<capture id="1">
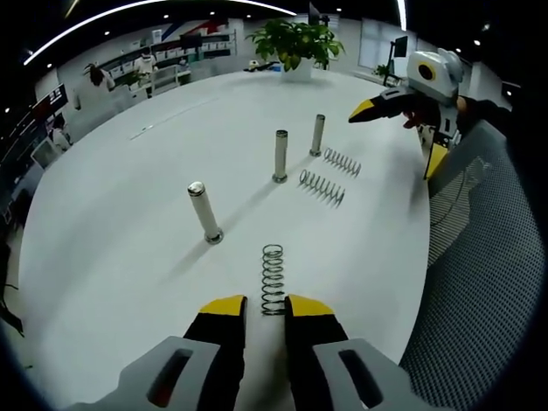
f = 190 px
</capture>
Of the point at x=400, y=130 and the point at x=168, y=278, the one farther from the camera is the point at x=400, y=130.
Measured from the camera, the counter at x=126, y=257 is thirteen centimetres away.
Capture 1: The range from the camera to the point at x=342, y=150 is twenty-six centimetres.
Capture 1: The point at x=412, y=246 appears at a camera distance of fifteen centimetres.
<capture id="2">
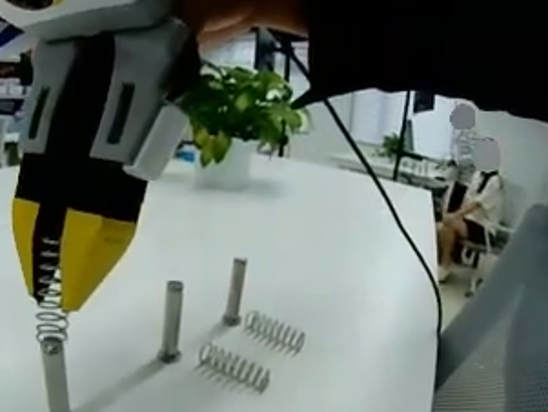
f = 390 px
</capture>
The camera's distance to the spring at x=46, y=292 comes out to fifteen centimetres.
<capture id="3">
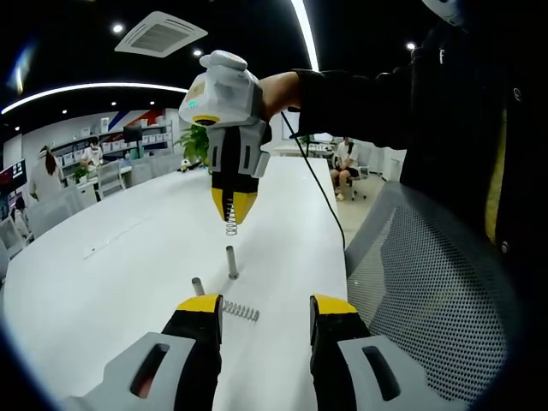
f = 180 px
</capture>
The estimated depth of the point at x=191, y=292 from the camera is twenty-four centimetres.
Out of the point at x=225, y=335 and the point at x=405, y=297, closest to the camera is the point at x=405, y=297.
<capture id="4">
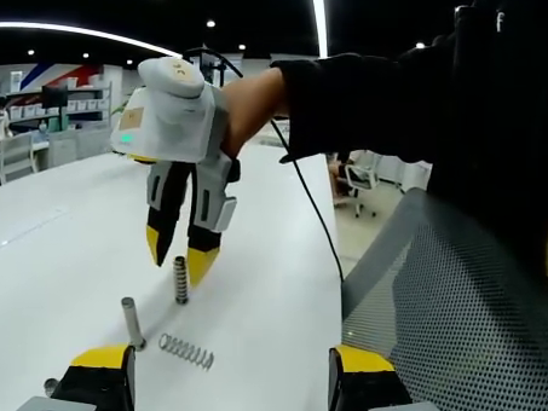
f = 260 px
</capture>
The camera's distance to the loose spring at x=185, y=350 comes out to twenty centimetres.
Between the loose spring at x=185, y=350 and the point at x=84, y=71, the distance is six hundred sixty-nine centimetres.
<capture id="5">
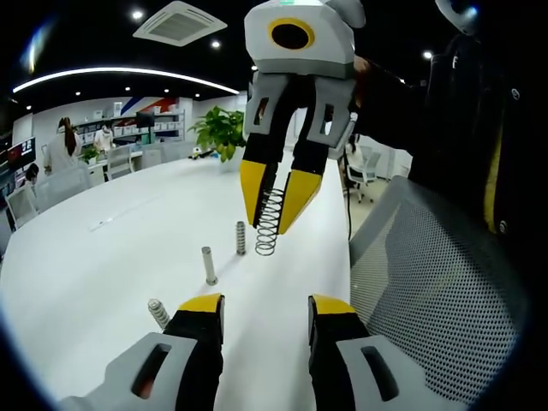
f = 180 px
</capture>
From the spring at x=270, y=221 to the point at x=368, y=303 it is twenty centimetres.
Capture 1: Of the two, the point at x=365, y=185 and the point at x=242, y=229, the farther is the point at x=365, y=185.
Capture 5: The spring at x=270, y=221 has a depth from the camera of thirteen centimetres.
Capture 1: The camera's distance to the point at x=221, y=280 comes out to thirteen centimetres.
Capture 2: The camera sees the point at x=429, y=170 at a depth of three hundred thirty centimetres.
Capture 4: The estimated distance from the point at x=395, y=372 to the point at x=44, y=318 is thirty-two centimetres.
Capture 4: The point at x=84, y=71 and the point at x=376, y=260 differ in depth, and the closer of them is the point at x=376, y=260.
